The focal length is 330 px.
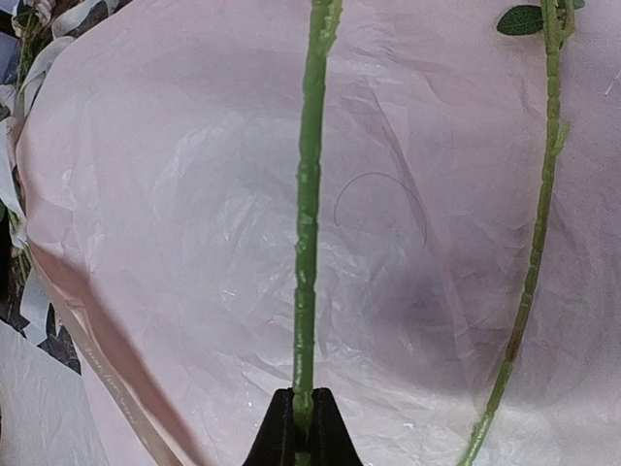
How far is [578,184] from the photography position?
100mm

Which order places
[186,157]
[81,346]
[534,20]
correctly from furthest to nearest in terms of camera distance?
1. [81,346]
2. [186,157]
3. [534,20]

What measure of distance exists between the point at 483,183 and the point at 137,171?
0.583ft

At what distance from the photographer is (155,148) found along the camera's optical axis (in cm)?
16.9

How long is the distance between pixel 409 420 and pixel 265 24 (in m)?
0.206

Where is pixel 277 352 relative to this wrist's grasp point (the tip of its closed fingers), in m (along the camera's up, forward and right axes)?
(-0.001, 0.049, -0.012)

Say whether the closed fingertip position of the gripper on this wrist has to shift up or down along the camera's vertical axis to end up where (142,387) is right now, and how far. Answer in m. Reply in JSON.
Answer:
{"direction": "down", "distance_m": 0.043}

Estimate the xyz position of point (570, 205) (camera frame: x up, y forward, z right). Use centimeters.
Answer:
(1.1, 10.1, 10.6)

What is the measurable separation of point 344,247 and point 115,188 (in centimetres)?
14.5

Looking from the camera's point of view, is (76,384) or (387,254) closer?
(387,254)

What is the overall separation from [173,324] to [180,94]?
125mm

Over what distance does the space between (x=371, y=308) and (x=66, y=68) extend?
0.277 m

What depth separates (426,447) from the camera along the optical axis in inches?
4.49

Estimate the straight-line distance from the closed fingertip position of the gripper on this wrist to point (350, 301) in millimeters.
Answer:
49

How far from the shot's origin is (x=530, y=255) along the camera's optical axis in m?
0.107

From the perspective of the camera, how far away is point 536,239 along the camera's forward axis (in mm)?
106

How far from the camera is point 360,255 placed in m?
0.132

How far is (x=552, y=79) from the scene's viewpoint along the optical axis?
0.101m

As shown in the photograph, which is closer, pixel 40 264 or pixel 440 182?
pixel 440 182

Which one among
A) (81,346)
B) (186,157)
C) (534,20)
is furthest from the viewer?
(81,346)

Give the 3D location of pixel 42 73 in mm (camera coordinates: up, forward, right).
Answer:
(156, 228, -252)

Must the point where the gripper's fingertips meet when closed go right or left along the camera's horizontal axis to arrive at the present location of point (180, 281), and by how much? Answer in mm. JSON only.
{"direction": "left", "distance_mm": 64}

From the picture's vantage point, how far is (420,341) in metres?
0.120

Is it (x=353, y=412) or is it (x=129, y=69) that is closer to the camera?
(x=353, y=412)

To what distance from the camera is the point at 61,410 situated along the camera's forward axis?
0.219m

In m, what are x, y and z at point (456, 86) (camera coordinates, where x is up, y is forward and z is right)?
(0.062, 0.121, 0.065)

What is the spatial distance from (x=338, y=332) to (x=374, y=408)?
0.037m
